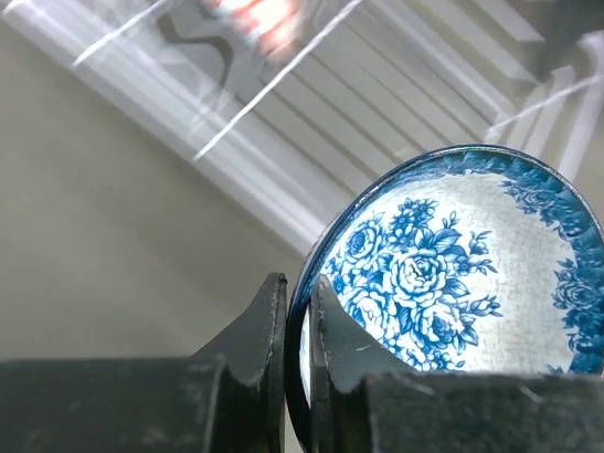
How far are the blue bowl near (456, 273) and the spot at (114, 278) from each other in cm? Leave out the unit.
22.3
Depth reading at the spot at (321, 112) in cm? Leave out the unit.
39.2
From this vantage point, how far off is the spot at (443, 220) in cm? Leave out the unit.
17.8
does the blue bowl near (456, 273) sit closer to the lens than the spot at (265, 257) does
Return a boolean.
True
Give the 3D distance separating the spot at (265, 257) and the spot at (232, 204). (Unit: cm) Leave out the unit.
4.9
